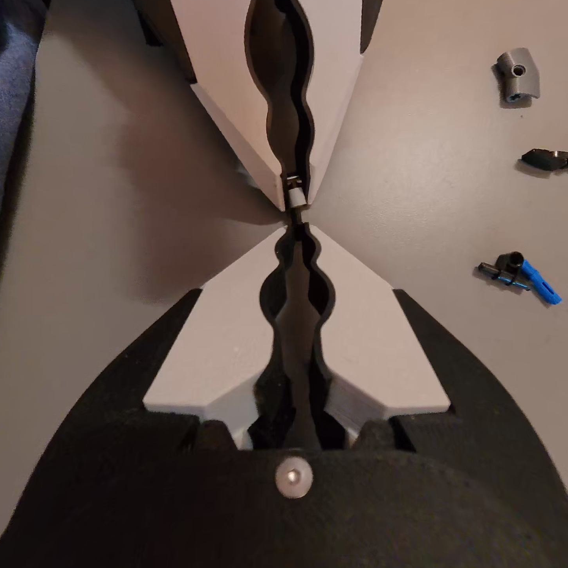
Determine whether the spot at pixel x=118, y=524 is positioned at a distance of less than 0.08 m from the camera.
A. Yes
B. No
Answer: A. Yes
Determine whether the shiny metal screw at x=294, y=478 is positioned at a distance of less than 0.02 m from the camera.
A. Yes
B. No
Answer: B. No
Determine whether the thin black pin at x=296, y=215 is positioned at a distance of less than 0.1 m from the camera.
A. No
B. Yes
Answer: A. No
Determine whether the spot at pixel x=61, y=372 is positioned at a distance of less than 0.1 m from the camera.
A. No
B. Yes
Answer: A. No
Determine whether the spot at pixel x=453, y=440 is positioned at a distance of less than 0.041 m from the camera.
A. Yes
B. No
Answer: B. No
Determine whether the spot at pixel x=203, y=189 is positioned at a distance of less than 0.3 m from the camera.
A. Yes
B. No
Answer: A. Yes
